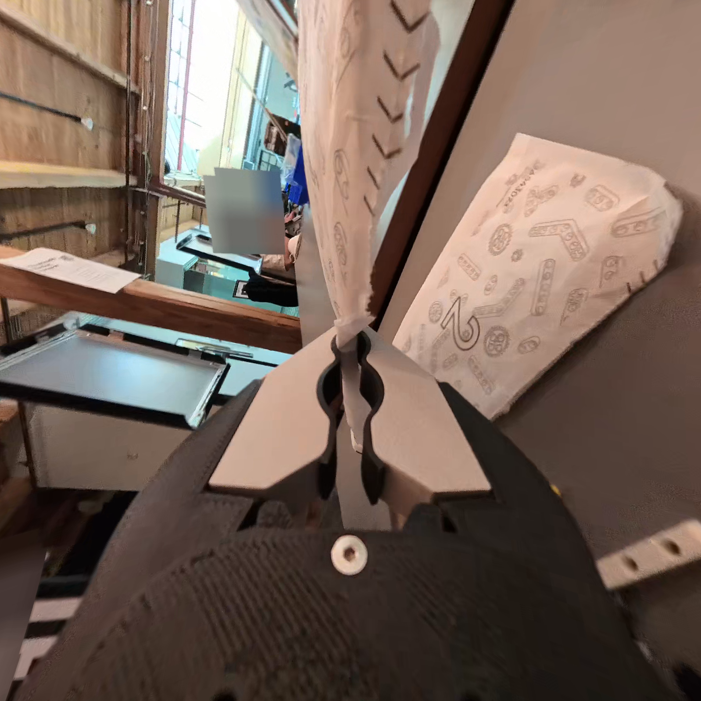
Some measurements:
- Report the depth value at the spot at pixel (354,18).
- 6.1 cm
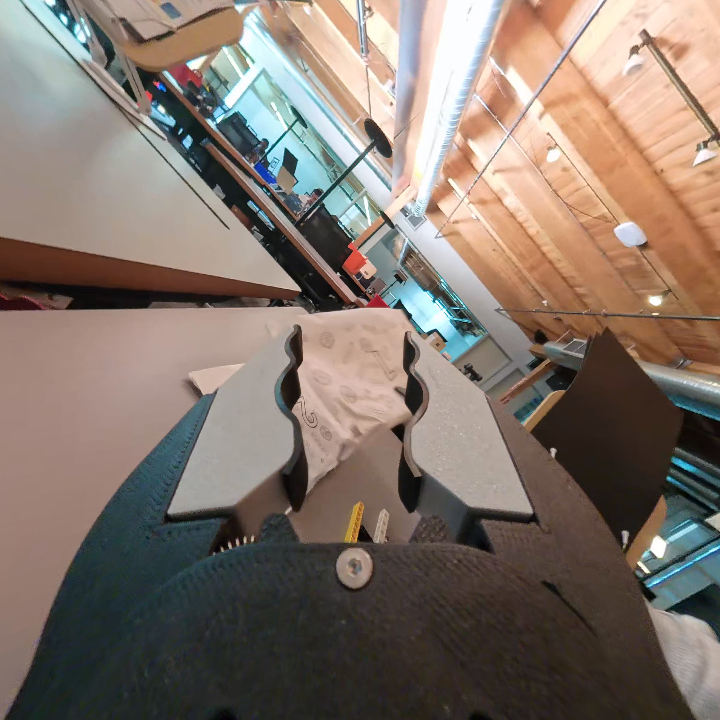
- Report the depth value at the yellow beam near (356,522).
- 28.4 cm
